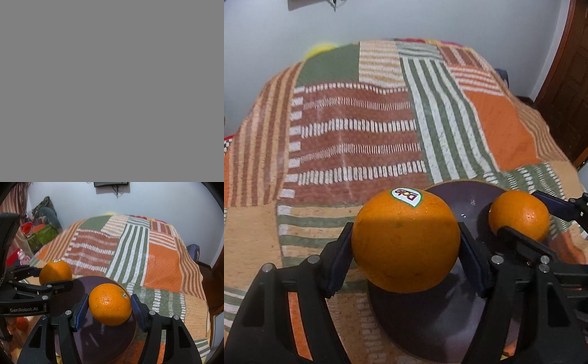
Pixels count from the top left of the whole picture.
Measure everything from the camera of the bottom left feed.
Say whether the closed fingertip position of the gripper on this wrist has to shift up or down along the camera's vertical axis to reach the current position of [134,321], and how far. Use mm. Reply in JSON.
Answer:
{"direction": "down", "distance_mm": 40}

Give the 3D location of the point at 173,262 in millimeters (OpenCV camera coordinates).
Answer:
(195, -36, 210)

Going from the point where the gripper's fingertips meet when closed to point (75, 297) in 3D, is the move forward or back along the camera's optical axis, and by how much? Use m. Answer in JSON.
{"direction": "forward", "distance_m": 0.045}

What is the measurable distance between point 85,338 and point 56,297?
118 millimetres

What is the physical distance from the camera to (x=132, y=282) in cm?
20.2

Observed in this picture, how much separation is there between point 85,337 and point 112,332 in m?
0.05

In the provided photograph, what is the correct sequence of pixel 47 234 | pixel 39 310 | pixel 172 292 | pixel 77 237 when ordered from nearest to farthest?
pixel 39 310, pixel 172 292, pixel 77 237, pixel 47 234

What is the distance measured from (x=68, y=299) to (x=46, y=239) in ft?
4.51

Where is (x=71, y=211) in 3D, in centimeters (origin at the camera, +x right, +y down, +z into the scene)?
(-55.3, -93.1, 92.9)

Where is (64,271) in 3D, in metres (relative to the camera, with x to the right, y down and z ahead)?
(-0.073, -0.005, 0.128)

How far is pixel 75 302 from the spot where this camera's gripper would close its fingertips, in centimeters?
8.4

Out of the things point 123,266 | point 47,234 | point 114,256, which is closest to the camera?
point 123,266

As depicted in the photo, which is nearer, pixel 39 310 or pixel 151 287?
pixel 39 310

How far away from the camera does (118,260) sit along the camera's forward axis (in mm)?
256

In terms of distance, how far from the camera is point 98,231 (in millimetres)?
310

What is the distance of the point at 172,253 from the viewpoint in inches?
9.16

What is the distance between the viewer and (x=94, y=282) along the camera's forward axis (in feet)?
0.62

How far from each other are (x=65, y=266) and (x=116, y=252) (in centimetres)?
18.0

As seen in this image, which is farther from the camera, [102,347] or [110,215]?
[110,215]

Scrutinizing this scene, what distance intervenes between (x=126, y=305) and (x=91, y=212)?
1234mm

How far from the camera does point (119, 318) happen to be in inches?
3.57

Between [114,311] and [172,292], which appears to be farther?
[172,292]

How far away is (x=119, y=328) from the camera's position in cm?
12.3

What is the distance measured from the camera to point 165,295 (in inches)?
6.24

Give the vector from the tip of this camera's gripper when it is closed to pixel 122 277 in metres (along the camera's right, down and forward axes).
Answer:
(0.032, -0.029, 0.095)

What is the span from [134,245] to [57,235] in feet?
5.03

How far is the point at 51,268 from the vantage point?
0.12 meters
